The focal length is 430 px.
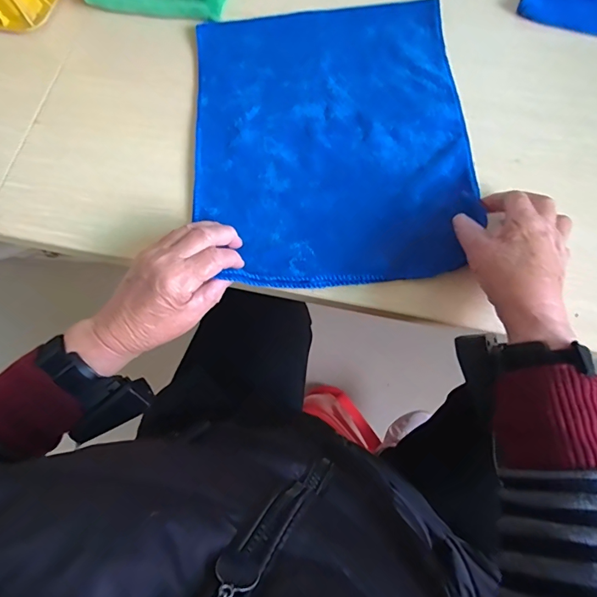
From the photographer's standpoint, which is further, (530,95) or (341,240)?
(530,95)

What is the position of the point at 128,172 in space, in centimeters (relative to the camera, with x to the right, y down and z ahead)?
(-18.2, -13.6, 46.5)

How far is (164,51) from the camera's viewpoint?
1.651ft

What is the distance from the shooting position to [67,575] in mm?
144

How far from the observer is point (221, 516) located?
188 millimetres

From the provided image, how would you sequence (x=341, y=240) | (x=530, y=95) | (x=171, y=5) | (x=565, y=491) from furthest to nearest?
(x=171, y=5), (x=530, y=95), (x=341, y=240), (x=565, y=491)

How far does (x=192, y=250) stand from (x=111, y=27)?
36.8cm

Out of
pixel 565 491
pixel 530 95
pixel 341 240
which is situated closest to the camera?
pixel 565 491

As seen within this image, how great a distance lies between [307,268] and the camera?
395 millimetres

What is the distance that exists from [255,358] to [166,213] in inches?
9.76

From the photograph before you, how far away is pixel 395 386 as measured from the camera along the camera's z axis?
1.104 metres

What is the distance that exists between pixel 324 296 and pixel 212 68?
0.296 metres

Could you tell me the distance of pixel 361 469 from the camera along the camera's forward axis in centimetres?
39.6

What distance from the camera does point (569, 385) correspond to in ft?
0.846

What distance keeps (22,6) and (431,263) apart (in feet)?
1.837

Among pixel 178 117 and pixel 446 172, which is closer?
pixel 446 172

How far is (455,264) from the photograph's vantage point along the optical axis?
14.98 inches

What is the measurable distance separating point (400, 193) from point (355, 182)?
4.6cm

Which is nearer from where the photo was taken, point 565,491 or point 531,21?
point 565,491

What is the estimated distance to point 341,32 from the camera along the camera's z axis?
19.00 inches

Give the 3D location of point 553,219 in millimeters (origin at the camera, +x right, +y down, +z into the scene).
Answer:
(211, -65, 350)

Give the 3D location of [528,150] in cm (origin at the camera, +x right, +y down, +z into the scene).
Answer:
(23.2, -14.9, 42.4)

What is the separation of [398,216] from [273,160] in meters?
0.139
